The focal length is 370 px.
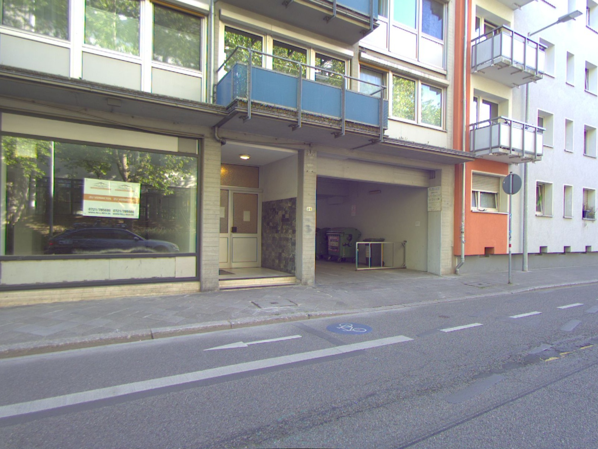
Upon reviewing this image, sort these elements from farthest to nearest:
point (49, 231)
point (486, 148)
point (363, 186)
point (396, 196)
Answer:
1. point (49, 231)
2. point (363, 186)
3. point (396, 196)
4. point (486, 148)

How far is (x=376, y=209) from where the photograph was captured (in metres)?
14.9

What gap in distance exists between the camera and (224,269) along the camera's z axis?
9801 millimetres

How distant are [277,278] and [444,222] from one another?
622 cm

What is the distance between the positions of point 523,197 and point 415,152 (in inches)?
235

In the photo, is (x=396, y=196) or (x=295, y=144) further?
(x=396, y=196)

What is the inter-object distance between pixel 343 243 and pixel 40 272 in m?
10.8

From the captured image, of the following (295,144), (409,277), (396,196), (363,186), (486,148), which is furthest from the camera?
(363,186)

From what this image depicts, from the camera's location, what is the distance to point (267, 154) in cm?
1026

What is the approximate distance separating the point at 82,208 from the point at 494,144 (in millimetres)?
11576

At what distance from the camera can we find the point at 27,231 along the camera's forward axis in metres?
10.9

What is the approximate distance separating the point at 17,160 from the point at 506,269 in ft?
53.0

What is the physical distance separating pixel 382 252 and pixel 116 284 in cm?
1003

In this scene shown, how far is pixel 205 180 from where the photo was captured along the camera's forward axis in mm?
8185

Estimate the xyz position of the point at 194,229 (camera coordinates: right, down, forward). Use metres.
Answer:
(-2.33, 0.10, 8.19)

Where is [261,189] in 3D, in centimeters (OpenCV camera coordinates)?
(-117, -105, 1153)

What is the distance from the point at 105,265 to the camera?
7.31 m

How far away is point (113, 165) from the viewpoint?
1114 cm

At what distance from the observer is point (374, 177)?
1139 cm

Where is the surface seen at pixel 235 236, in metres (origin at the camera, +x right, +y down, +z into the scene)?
(-1.93, 0.36, 11.16)

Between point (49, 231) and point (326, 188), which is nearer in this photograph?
point (326, 188)

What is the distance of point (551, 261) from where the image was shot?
15611 mm

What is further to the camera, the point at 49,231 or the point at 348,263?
the point at 49,231
